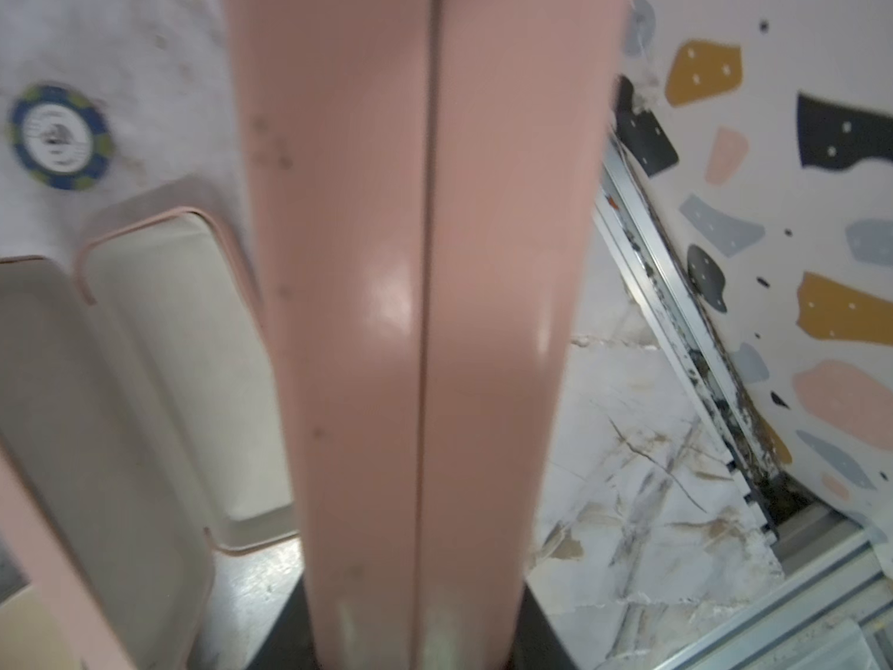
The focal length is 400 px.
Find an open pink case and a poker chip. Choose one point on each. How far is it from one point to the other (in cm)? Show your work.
Open pink case: pixel (68, 390), depth ~ 15.6 cm
Poker chip: pixel (61, 137), depth ~ 17.6 cm
Gap across the image ~ 10.3 cm
Depth gap = 17.6 - 15.6 = 2.0 cm
Straight-line distance = sqrt(gap across the image**2 + depth gap**2) = sqrt(10.3**2 + 2.0**2) = 10.5 cm
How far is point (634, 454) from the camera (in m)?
0.236
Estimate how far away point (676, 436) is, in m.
0.236
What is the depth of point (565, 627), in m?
0.261
